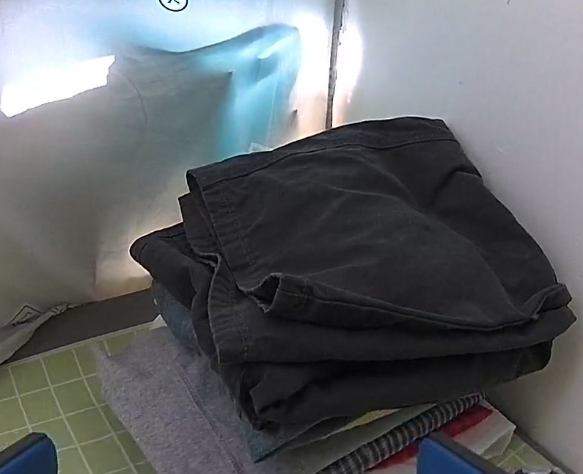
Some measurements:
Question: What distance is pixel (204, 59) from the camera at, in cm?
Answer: 54.4 centimeters or so.

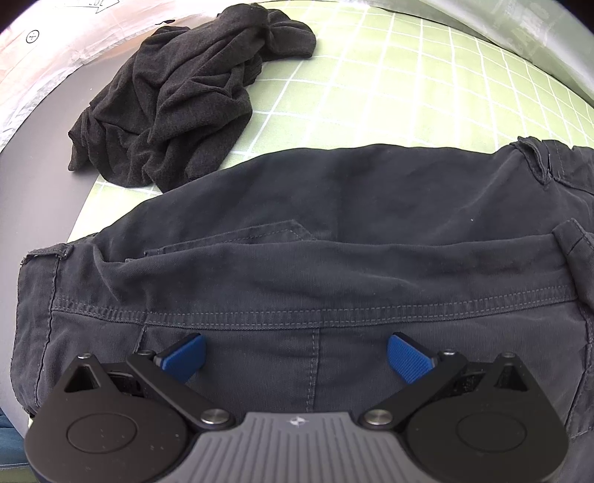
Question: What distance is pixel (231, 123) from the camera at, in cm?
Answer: 20.1 centimeters or so.

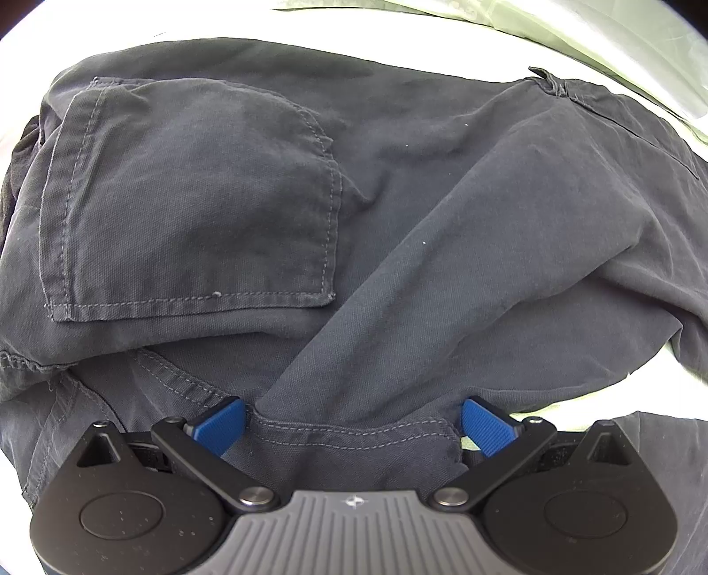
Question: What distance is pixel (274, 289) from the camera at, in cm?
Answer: 13.9 centimeters or so.

